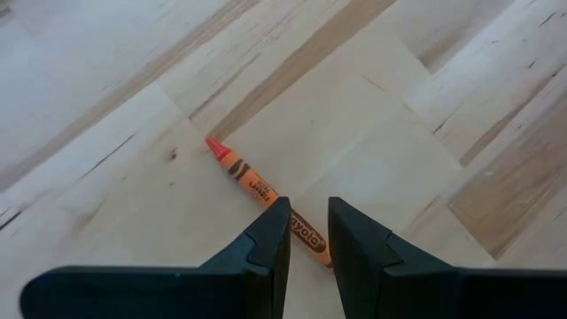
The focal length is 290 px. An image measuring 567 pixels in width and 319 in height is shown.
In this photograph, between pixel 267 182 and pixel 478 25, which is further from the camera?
pixel 478 25

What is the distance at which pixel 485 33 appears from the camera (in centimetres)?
15.9

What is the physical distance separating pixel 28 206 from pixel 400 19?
0.202 metres

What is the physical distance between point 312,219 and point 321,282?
0.029 meters

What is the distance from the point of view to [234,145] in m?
0.137

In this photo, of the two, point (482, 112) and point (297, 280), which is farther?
point (482, 112)

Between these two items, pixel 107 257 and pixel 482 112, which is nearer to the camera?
pixel 107 257

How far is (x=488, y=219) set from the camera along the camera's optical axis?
145 mm

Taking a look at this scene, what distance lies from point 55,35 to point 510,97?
0.235 meters

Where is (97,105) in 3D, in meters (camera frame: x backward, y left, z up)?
(-0.133, 0.087, 0.026)

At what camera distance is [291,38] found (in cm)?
14.7

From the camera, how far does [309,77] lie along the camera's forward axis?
0.475 ft

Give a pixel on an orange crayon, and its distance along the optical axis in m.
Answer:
(252, 181), 0.132 m

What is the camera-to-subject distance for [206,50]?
0.141 meters

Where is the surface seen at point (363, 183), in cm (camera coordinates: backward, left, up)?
(-14.1, -3.8, -1.1)

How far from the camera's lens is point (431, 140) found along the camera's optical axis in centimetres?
14.7

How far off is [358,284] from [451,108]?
0.121m

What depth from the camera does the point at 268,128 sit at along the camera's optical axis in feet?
0.457
